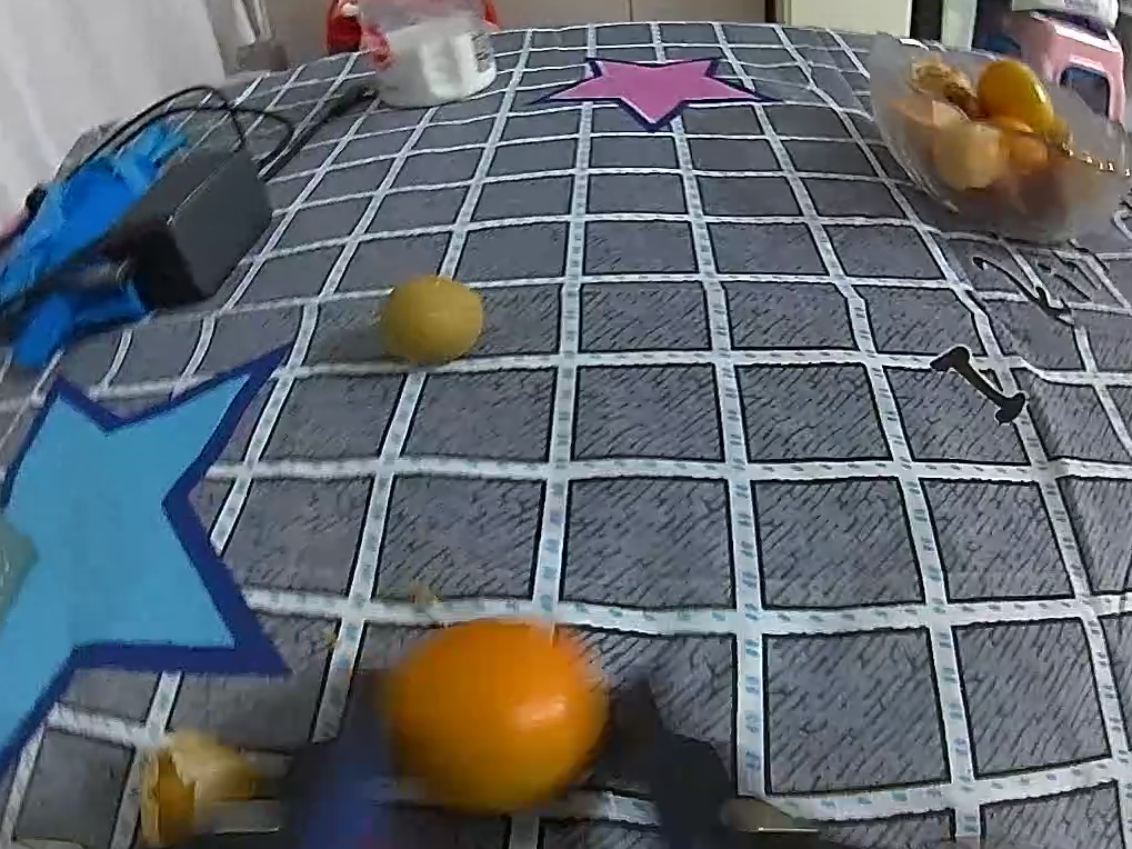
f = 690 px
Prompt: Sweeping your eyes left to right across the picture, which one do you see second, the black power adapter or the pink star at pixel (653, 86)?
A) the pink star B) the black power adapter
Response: A) the pink star

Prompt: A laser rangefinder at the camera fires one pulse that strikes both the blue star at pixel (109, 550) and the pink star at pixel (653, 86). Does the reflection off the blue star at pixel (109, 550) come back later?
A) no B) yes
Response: A) no

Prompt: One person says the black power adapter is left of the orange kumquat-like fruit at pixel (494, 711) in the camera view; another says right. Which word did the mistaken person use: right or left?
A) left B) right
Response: B) right

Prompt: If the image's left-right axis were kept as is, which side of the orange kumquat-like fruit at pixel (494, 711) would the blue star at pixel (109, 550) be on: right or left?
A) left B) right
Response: A) left

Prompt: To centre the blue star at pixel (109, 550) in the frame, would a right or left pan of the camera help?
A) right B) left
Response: B) left

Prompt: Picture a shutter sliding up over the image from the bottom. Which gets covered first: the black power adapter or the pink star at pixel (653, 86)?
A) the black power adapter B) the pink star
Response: A) the black power adapter

